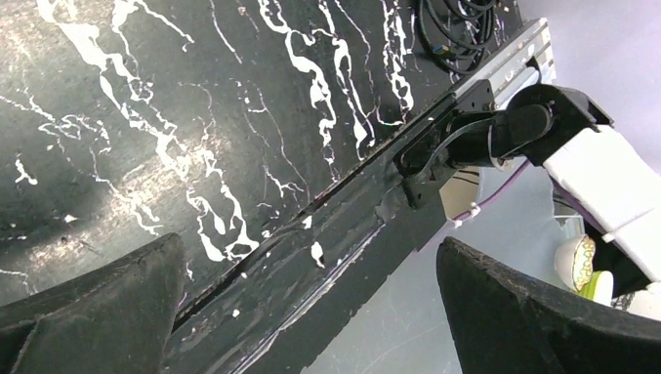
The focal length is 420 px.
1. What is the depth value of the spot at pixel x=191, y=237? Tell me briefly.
Estimated at 29.9 centimetres.
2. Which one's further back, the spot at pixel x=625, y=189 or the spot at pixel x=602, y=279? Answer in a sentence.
The spot at pixel x=602, y=279 is more distant.
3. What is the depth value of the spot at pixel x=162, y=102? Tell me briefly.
Around 27.9 centimetres.
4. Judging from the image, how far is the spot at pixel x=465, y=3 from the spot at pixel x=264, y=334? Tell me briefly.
About 41.1 centimetres apart.
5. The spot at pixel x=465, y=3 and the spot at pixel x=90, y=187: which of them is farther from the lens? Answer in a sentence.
I think the spot at pixel x=465, y=3.
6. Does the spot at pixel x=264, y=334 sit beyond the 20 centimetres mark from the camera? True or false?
True.
